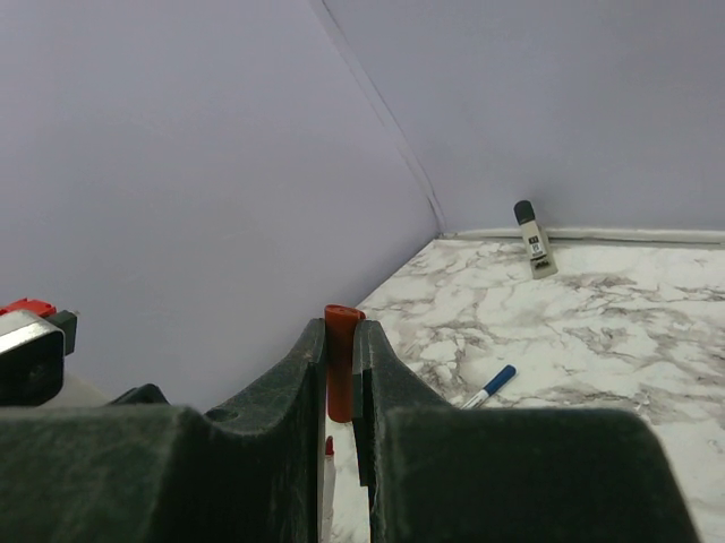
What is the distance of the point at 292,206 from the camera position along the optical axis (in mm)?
776

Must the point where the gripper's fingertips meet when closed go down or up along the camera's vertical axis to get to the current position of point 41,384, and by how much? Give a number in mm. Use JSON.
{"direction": "down", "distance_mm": 32}

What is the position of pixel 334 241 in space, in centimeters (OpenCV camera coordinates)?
(-5.5, -5.9, 82.4)

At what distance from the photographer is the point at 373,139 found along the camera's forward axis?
2.766 ft

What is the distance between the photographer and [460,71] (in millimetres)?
657

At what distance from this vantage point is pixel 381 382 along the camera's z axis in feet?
0.292

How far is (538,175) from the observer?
0.671 meters

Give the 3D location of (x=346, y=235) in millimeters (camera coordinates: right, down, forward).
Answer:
(-35, -71, 834)

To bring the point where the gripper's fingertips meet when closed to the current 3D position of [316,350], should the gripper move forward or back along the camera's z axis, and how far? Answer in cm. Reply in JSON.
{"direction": "back", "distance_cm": 3.8}

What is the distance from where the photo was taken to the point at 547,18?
1.689 ft

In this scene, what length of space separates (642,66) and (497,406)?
0.396 meters

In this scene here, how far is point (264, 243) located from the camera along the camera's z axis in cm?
75.8

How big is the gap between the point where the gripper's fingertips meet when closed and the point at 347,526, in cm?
36.3

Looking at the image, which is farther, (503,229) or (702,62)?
(503,229)

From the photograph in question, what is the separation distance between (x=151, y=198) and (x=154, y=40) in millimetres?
230

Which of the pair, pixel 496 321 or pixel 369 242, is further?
pixel 369 242

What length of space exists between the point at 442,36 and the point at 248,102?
1.043 feet

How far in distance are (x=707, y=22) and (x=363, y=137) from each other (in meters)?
0.530

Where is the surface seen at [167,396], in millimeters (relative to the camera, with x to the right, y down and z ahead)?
(-314, 195, 705)

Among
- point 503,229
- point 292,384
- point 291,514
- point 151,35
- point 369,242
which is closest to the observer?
point 291,514

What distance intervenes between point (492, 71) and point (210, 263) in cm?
51.0

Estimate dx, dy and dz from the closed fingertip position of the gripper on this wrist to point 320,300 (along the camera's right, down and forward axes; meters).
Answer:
(-0.075, 0.031, 0.672)

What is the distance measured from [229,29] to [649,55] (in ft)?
1.915

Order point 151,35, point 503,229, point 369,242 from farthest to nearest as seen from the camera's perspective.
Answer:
point 369,242 → point 503,229 → point 151,35

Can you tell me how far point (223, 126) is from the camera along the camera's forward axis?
0.705 metres

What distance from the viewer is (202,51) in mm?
678

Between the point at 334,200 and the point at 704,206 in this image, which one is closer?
the point at 704,206
